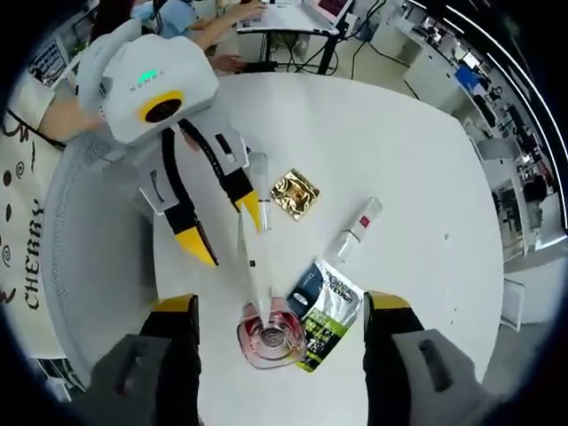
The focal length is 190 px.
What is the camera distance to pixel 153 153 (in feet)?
0.38

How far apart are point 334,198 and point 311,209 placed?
1.82 inches

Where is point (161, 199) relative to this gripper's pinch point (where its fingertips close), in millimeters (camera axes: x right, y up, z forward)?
(-108, 67, 2)

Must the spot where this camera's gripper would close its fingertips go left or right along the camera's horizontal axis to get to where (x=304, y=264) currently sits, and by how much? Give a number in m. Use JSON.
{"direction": "right", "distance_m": 0.023}

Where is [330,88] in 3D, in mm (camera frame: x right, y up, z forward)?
(127, 324, 396)

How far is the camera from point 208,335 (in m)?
0.22

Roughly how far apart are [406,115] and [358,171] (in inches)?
12.97

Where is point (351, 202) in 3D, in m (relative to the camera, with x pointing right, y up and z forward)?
(0.119, 0.018, 0.307)

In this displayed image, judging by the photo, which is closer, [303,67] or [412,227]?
[412,227]

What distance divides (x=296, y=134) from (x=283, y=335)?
32.8cm

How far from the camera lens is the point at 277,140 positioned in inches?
12.79

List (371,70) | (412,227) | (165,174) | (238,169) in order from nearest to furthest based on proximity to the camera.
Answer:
(165,174) < (238,169) < (412,227) < (371,70)

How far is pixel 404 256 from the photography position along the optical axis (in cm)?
29.2

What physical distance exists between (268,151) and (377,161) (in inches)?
8.82

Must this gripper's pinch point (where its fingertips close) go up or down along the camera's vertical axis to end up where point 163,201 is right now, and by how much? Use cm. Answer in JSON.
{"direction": "up", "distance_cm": 6.5}

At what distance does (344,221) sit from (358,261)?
0.230 feet

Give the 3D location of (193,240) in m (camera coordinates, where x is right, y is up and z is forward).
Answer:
(-0.074, -0.023, 0.146)

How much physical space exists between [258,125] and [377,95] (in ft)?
1.27

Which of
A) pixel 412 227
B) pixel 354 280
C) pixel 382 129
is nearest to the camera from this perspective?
pixel 354 280

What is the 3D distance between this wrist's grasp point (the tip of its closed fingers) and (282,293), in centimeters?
14.0

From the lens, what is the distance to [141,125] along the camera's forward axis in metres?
0.08

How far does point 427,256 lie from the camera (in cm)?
29.8

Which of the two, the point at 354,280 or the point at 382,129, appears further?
the point at 382,129

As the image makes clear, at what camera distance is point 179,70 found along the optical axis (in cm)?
5.9

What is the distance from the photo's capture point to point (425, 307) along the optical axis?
0.874 ft

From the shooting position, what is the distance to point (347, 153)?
337 mm

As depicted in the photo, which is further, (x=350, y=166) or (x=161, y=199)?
(x=350, y=166)
